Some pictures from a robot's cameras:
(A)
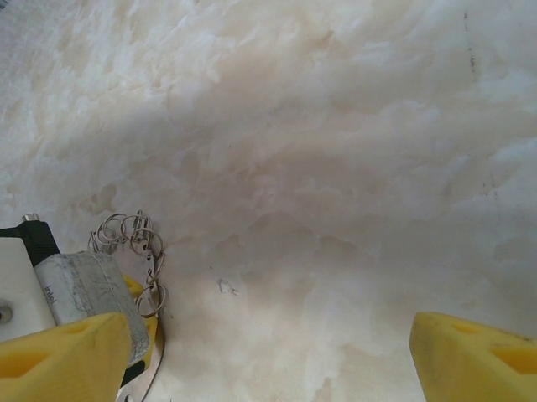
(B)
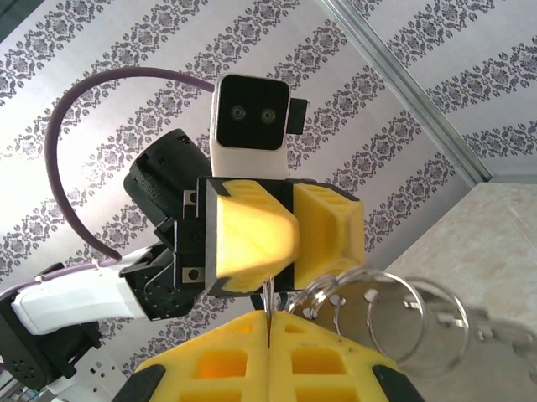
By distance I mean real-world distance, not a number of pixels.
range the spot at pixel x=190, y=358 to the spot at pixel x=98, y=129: 786 mm.
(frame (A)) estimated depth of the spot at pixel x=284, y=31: 208 mm.
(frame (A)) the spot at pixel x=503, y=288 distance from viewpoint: 119 mm.
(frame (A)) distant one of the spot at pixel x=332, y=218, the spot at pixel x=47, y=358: The spot at pixel x=332, y=218.
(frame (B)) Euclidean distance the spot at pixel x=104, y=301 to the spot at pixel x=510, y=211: 657 mm.
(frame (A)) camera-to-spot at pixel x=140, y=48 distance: 308 mm.
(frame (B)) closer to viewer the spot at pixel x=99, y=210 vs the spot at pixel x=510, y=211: The spot at pixel x=510, y=211.
